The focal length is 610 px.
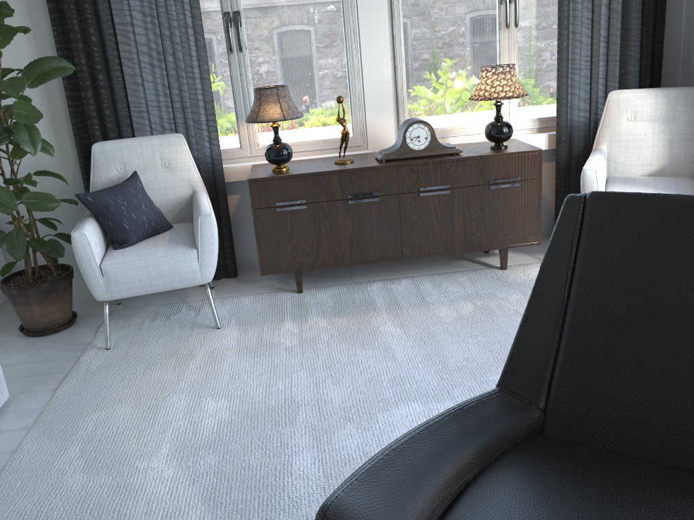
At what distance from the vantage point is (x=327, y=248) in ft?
9.65

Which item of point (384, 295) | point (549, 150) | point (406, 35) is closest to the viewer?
point (384, 295)

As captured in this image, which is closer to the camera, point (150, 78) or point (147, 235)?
point (147, 235)

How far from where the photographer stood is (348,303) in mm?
2876

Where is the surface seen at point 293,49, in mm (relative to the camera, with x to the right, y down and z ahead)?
(-278, -1090, 3115)

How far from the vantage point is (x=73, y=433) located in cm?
205

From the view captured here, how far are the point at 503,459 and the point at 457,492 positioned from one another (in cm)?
14

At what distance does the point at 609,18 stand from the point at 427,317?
1.83 m

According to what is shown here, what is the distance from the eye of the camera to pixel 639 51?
3.13 meters

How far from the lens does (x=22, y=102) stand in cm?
237

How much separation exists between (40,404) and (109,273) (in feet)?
1.87

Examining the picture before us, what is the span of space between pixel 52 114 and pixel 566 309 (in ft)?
9.23

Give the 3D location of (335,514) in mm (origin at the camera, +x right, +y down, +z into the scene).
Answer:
(-18, 405, 985)

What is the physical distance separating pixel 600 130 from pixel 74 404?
2.77m

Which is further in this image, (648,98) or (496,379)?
(648,98)

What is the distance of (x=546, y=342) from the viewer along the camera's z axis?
128 centimetres

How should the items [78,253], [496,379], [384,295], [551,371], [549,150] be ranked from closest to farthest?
[551,371], [496,379], [78,253], [384,295], [549,150]

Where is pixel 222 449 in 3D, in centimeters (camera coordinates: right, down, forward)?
(-38, 58, 189)

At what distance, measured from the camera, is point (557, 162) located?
10.7ft

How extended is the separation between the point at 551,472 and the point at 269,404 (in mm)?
1146

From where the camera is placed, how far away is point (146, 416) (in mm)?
2108

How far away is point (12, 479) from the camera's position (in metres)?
1.84

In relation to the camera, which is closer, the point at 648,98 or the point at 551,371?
the point at 551,371
